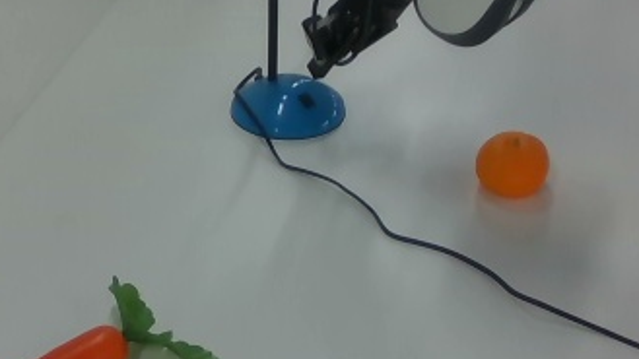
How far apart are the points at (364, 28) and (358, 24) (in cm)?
2.2
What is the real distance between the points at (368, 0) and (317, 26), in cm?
6.6
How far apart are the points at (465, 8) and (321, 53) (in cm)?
27.5
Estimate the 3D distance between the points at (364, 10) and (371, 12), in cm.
0.8
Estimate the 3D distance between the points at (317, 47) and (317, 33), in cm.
2.6
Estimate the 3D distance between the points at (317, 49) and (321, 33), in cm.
2.8
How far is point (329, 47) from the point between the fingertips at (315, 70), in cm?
5.2
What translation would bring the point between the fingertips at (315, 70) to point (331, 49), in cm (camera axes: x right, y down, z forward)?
1.0, -1.5, -5.5
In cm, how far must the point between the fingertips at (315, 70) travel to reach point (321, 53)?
6.6
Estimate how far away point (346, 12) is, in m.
1.265
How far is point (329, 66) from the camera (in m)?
1.363
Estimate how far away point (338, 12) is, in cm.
127.2
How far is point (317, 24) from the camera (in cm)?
128.1
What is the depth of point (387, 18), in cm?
125.5
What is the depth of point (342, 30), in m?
1.292
